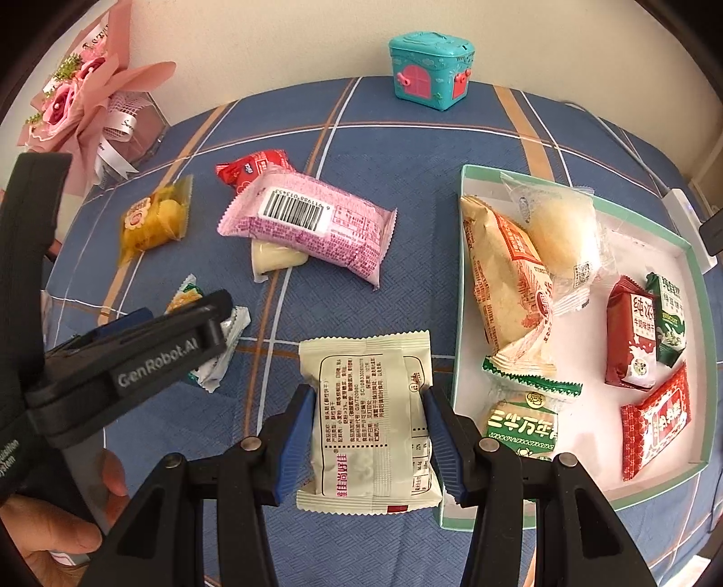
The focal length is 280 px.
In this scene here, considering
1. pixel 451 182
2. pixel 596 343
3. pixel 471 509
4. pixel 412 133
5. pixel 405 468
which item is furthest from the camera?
pixel 412 133

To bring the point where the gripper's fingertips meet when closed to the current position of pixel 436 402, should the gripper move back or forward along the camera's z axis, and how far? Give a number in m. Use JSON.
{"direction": "back", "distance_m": 0.030}

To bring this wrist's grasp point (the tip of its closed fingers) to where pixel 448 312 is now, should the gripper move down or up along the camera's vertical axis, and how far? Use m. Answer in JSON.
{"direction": "up", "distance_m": 0.040}

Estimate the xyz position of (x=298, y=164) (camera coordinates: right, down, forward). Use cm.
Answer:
(-6.3, -14.2, 22.4)

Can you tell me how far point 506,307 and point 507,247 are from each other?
32 millimetres

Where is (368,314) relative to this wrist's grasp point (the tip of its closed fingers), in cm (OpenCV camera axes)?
(0.1, -3.9, 4.6)

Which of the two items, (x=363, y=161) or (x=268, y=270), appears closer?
(x=268, y=270)

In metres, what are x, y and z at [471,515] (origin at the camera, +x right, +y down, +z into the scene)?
(0.060, 0.112, 0.120)

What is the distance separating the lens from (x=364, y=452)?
103 millimetres

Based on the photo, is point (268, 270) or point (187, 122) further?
point (187, 122)

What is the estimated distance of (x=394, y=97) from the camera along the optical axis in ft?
0.830

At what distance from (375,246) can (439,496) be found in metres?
0.139

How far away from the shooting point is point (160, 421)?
16.7 centimetres

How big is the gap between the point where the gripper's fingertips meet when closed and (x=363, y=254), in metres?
0.080

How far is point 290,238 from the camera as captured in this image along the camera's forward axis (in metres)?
0.148

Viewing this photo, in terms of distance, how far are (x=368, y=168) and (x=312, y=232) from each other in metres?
0.108

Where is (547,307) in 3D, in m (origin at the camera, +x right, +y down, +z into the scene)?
(0.090, -0.005, 0.117)

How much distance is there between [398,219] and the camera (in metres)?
0.194

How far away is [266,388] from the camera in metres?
0.168

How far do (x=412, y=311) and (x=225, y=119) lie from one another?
0.391 m

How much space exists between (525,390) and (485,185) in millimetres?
147

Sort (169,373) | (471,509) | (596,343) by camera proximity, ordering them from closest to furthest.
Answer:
(169,373)
(471,509)
(596,343)

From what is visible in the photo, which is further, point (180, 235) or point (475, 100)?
point (475, 100)

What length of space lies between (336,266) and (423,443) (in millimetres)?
128

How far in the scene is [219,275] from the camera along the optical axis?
20.0 centimetres

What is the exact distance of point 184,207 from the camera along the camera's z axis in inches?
8.17

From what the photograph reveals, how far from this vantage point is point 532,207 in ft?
0.497
